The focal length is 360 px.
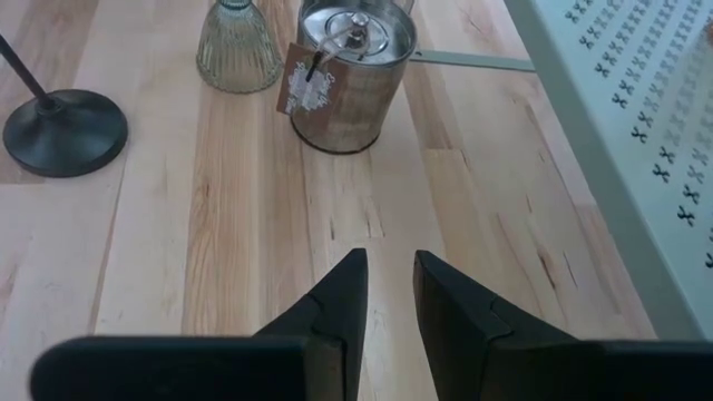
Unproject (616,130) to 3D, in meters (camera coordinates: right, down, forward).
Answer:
(0.091, -0.025, 0.126)

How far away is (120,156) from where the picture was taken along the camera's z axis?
245 mm

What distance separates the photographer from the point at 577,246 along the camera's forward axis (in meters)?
0.289

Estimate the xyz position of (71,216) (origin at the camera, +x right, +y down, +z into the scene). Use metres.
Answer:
(-0.176, 0.009, 0.220)

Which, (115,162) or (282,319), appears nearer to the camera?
(282,319)

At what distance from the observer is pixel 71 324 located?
0.195 metres

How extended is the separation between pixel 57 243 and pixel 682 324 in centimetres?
29.0

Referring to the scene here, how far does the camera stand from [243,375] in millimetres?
35

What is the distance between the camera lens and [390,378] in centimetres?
21.5

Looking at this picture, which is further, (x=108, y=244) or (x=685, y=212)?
(x=108, y=244)

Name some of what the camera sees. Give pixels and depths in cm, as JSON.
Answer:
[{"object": "jar", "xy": [351, 77], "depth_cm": 21.3}]

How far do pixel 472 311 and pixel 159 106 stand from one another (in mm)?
281

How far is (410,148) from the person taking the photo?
0.302 metres

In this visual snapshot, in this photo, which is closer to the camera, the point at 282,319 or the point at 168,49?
the point at 282,319

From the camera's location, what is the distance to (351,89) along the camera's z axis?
22.0cm

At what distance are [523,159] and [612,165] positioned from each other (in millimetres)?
216

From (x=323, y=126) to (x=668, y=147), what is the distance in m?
0.182

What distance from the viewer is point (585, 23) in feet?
0.517
